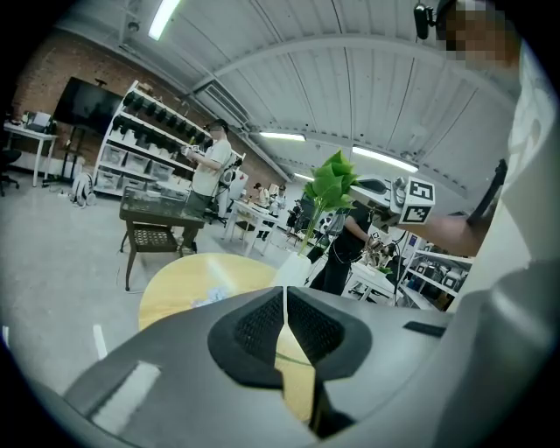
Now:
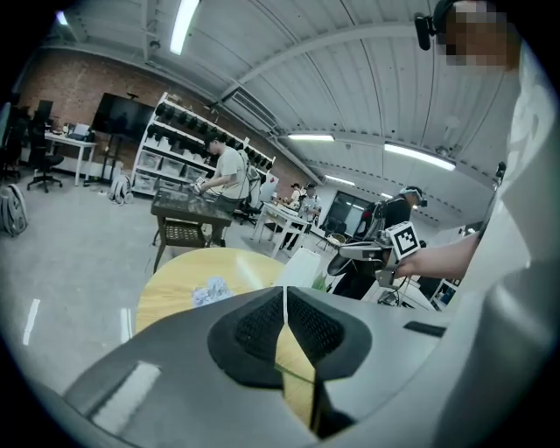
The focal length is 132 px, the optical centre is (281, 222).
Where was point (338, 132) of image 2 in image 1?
[309, 133]
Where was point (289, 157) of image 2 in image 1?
[259, 154]
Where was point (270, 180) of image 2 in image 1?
[240, 177]
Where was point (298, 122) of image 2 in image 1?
[271, 119]
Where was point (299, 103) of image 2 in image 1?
[273, 102]
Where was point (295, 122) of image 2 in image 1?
[267, 120]
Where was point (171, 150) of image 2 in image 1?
[137, 144]
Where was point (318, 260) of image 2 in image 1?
[308, 261]
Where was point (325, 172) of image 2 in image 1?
[295, 170]
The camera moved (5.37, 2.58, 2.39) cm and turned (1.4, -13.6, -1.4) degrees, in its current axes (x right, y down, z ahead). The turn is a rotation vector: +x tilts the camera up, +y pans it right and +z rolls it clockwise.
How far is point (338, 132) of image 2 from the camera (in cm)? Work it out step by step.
Match in image 1: (309, 133)
Lens distortion: too large to triangulate
Depth by eye ≈ 247.0 cm
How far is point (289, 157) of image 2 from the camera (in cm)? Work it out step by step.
Match in image 1: (259, 154)
Lens distortion: small
Without the rotation = (259, 154) rotated by (-1.4, 13.6, 1.4) degrees = (292, 159)
Disparity in x = 292 − 289 = 3 px, too small to triangulate
Depth by eye ≈ 440.2 cm
